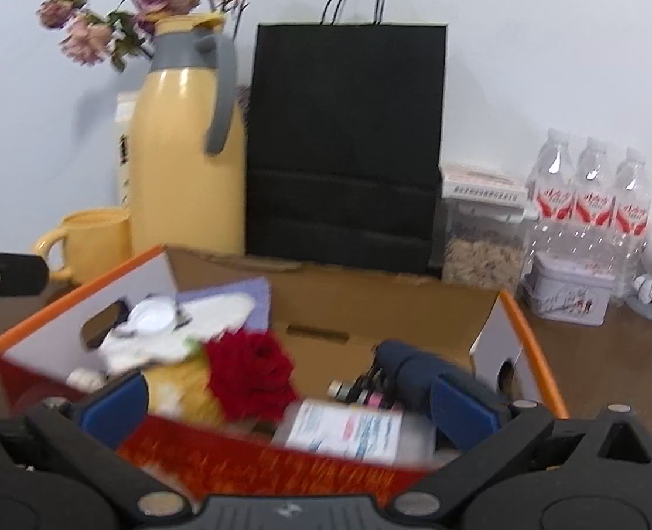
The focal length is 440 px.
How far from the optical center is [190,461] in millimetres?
186

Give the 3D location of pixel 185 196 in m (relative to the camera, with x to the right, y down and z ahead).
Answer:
(-0.147, -0.072, 0.439)

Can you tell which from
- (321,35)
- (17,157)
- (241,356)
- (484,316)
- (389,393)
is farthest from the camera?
(17,157)

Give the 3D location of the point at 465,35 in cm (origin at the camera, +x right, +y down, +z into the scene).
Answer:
(20.2, -32.3, 53.4)

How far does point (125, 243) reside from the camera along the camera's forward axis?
48.5cm

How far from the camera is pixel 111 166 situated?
755mm

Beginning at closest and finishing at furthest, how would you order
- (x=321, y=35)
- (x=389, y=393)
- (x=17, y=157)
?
(x=389, y=393), (x=321, y=35), (x=17, y=157)

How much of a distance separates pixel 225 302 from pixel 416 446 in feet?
0.54

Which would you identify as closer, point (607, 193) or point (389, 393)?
point (389, 393)

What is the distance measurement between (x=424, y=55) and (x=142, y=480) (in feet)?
1.65

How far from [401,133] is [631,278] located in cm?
39.6

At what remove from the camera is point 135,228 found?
46.7 cm

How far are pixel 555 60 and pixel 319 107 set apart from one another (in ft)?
1.15

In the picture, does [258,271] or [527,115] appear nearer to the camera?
[258,271]

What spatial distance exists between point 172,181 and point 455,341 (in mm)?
325

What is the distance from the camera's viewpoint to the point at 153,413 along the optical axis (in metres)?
0.18

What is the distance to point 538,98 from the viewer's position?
533mm

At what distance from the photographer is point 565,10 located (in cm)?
47.8

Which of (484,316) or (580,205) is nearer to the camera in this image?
(484,316)

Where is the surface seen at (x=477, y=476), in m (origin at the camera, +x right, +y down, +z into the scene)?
(0.026, 0.035, 0.064)

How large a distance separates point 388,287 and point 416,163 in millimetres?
190

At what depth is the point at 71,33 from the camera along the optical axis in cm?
43.5

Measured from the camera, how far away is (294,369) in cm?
35.4
